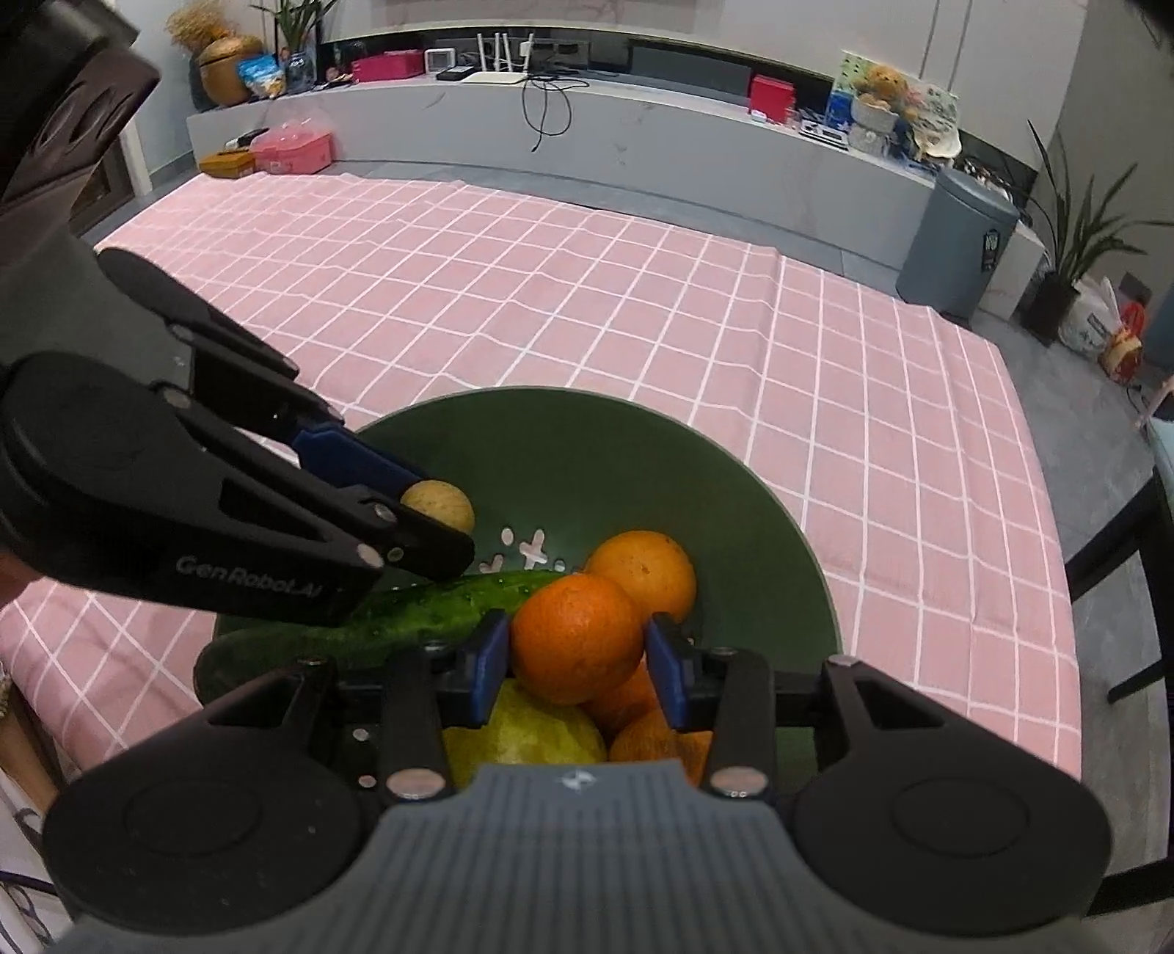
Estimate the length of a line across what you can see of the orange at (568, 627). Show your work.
Actual size ≈ 3.3 cm
Edge pixels: (551, 583), (597, 696)
Size in the image = √((597 - 551)² + (696 - 583)²) = 122 px
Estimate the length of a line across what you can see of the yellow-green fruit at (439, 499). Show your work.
Actual size ≈ 2.5 cm
Edge pixels: (411, 486), (474, 517)
Size in the image = √((474 - 411)² + (517 - 486)²) = 70 px
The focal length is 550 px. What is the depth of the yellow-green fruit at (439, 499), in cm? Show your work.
Distance from the camera = focal length × actual size / size in the image = 550 × 2.5 / 70 = 19.6 cm
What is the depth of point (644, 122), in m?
1.34
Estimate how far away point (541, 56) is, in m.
1.42
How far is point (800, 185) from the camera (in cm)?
131.9
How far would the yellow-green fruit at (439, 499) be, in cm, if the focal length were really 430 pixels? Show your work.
Distance from the camera = focal length × actual size / size in the image = 430 × 2.5 / 70 = 15.4 cm
